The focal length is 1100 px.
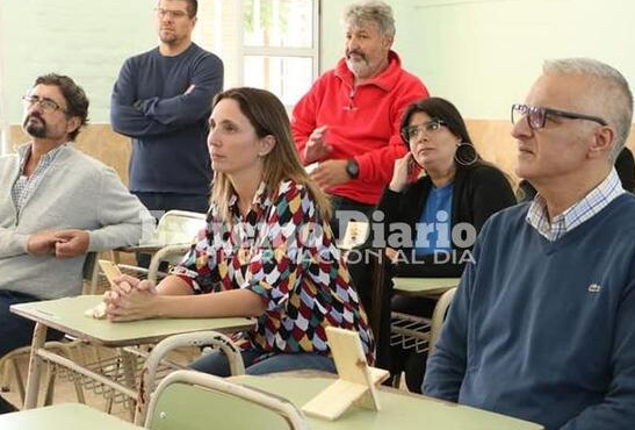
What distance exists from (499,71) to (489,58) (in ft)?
0.44

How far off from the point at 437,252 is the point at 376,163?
844 mm

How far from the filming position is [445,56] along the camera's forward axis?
759cm

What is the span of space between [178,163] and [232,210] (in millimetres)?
2392

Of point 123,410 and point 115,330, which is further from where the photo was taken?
point 123,410

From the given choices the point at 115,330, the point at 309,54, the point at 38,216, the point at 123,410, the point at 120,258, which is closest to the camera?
the point at 115,330

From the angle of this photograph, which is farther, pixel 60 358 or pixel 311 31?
pixel 311 31

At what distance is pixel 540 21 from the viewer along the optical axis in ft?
22.4

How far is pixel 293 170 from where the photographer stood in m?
3.10

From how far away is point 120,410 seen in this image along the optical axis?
182 inches

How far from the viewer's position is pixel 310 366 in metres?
2.91

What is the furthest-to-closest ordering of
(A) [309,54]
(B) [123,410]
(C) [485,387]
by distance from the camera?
(A) [309,54], (B) [123,410], (C) [485,387]

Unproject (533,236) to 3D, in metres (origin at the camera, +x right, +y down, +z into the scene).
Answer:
(0.43, 0.04, 2.17)

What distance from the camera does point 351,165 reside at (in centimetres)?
454

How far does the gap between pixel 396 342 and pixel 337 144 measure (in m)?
1.24

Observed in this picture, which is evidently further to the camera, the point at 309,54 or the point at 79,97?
the point at 309,54

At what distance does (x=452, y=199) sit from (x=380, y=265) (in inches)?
17.7

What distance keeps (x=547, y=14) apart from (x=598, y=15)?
16.6 inches

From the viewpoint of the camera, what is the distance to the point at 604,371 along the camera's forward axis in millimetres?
1993

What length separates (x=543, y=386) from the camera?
6.68ft

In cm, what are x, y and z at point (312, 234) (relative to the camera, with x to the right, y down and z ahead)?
(-1, 5, 296)

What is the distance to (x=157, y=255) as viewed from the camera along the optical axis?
3.97m

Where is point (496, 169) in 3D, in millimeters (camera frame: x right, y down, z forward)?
(623, -160, 3837)
